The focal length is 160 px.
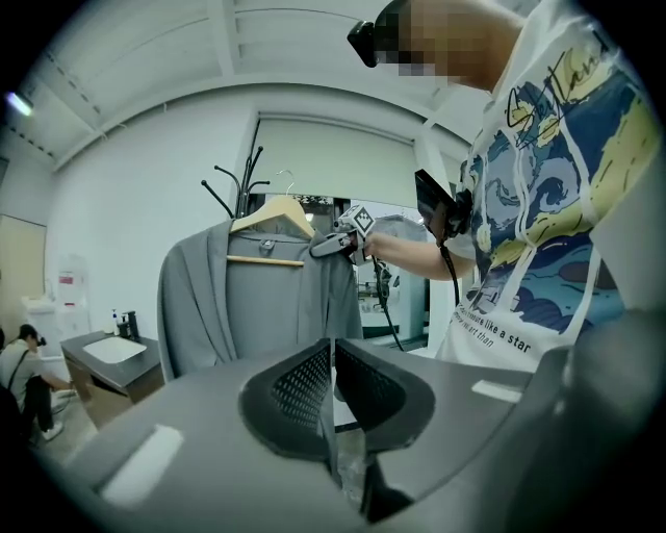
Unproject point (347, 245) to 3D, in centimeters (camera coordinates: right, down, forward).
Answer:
(3.5, -5.0, 40.9)

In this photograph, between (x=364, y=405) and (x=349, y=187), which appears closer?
(x=364, y=405)

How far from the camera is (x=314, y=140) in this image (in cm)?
107.3

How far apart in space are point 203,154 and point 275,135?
56.5 cm

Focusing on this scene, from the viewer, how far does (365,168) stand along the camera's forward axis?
1.147 meters

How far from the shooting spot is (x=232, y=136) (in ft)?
2.602

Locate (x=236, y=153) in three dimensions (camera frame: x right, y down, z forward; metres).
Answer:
(-0.629, -0.720, 0.799)

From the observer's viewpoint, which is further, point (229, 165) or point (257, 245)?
point (229, 165)

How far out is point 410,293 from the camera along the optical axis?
1.414 metres

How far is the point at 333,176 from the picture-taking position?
108.7 cm

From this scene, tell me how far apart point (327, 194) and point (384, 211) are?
0.508m

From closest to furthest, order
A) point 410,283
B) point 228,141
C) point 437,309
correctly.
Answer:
point 228,141 < point 437,309 < point 410,283

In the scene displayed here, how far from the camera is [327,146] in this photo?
1090 mm

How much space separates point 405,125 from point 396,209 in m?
0.900

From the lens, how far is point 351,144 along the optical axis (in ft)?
3.729

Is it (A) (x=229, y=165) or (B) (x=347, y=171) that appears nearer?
(A) (x=229, y=165)

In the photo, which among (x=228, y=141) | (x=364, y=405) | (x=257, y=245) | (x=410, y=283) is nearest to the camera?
(x=364, y=405)

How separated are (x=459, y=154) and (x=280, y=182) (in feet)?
6.823

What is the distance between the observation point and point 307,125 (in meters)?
1.071

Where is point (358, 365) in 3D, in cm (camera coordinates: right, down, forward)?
(1.3, 5.6, 7.7)

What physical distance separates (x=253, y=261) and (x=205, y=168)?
100.4 cm

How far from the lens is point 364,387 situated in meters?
0.073

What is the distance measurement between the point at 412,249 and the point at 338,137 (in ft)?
4.106
